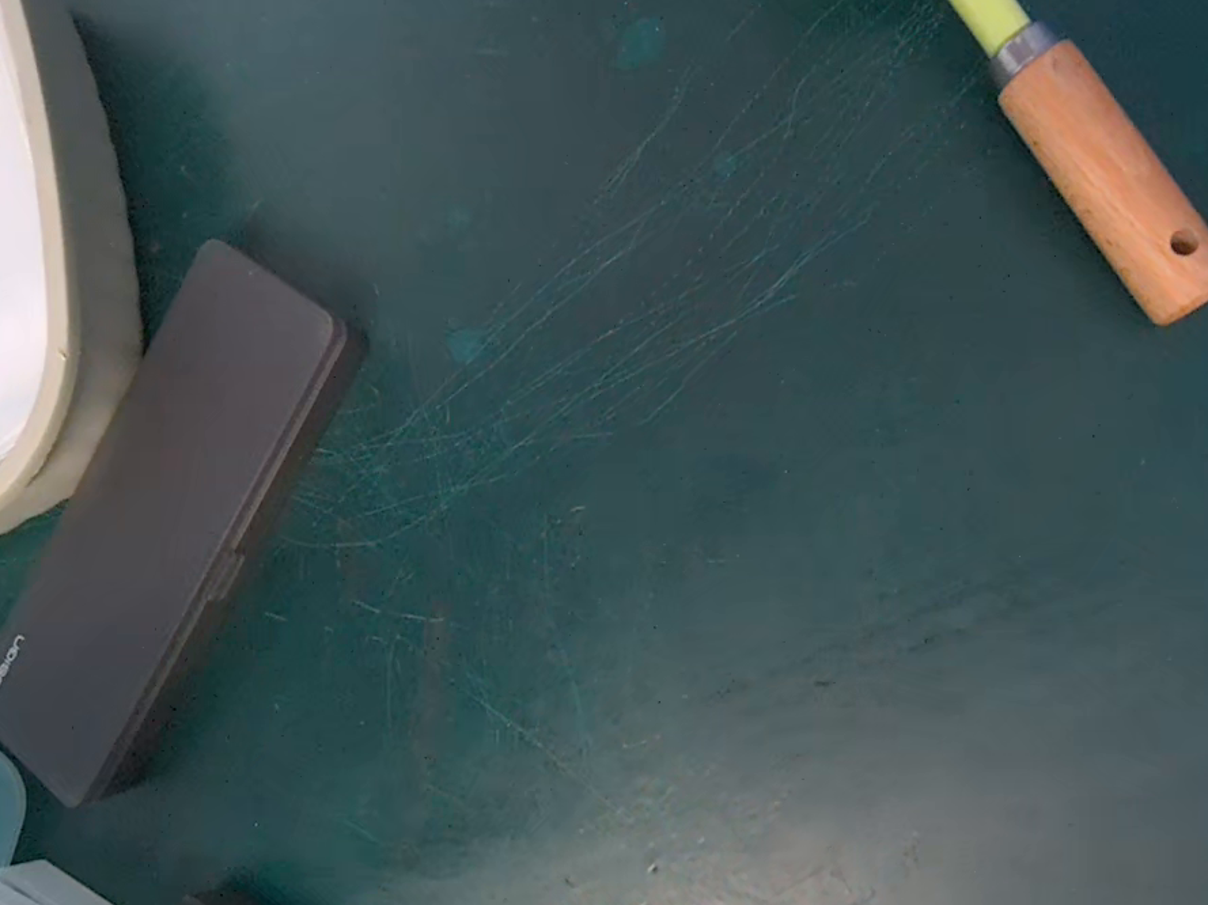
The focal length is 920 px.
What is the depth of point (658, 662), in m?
0.306
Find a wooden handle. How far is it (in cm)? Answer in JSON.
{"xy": [1144, 224], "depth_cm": 25.6}
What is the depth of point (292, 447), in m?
0.333
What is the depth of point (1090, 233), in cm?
27.0
